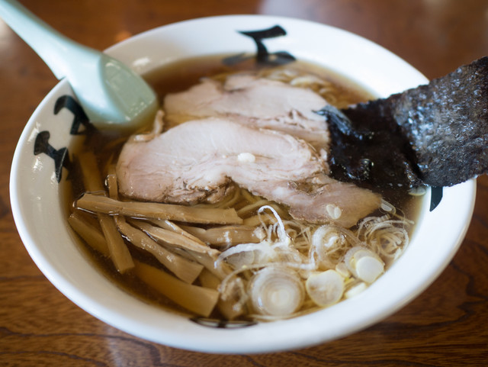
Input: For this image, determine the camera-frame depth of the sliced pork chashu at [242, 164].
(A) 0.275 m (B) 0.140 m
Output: (A)
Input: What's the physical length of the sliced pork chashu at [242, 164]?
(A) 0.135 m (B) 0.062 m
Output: (A)
